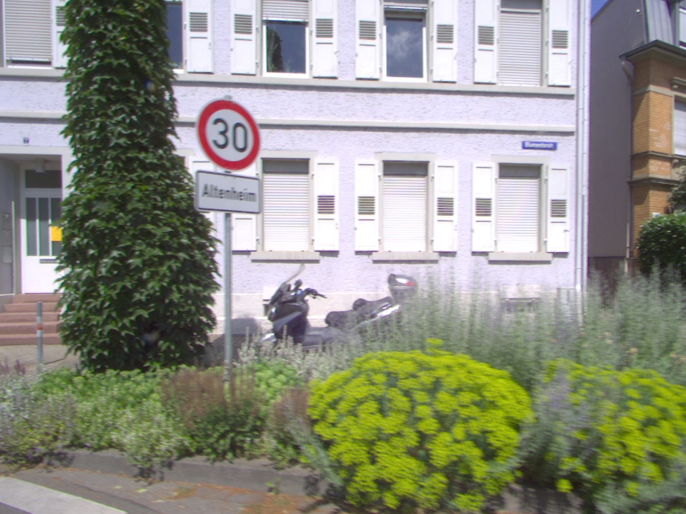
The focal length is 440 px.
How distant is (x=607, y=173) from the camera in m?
15.7

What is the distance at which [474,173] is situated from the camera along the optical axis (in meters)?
9.51

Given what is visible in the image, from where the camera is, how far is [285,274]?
9.53m

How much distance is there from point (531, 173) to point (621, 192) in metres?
7.51

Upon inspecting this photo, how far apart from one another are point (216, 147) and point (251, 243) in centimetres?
575

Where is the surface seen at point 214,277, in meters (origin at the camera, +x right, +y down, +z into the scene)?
(-1.41, 0.22, 5.03)

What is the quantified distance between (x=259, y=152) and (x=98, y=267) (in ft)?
5.86

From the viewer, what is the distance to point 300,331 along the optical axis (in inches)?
251

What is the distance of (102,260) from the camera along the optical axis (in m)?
4.24

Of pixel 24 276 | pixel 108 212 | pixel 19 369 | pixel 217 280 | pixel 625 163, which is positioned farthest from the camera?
pixel 625 163

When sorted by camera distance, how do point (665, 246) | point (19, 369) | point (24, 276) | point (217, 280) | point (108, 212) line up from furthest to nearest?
point (665, 246), point (24, 276), point (19, 369), point (217, 280), point (108, 212)

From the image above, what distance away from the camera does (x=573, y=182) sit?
9.57 m

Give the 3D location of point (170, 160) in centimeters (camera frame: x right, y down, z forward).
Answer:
(-179, -96, 481)

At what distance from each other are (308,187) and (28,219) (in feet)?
19.9

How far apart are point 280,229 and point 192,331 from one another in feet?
16.5

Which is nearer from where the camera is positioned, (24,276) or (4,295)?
(4,295)

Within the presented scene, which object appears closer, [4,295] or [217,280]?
[217,280]

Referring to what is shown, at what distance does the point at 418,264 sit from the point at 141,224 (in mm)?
6289

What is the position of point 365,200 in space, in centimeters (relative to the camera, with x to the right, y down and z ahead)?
(49, -115, 948)

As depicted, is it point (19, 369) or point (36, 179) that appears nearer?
point (19, 369)

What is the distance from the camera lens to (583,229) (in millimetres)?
9487

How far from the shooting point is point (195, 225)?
4861 millimetres

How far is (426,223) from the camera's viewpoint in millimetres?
9712
